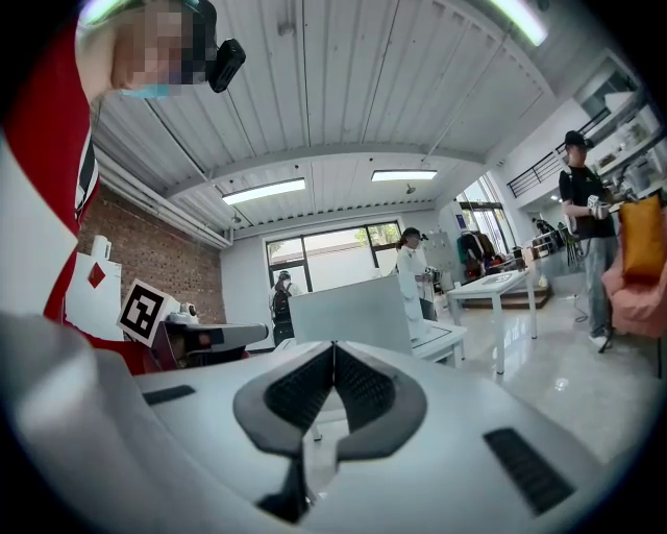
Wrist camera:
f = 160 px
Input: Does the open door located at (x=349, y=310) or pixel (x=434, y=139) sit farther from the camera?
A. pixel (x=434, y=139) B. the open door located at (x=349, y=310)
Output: A
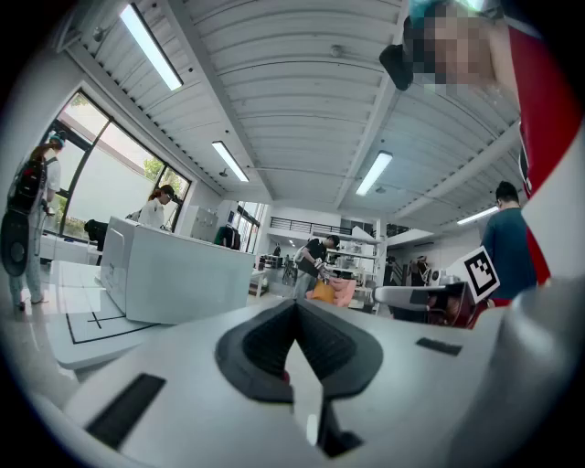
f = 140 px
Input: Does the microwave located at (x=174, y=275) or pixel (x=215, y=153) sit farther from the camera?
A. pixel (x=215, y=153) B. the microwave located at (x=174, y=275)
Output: A
